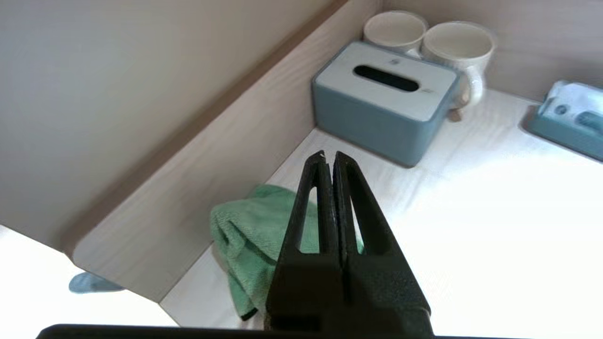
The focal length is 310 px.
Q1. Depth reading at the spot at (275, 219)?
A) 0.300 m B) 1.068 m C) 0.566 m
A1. A

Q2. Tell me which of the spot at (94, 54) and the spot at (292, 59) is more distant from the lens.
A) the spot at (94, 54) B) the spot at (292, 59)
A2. B

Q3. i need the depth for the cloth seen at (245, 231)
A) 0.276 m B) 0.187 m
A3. A

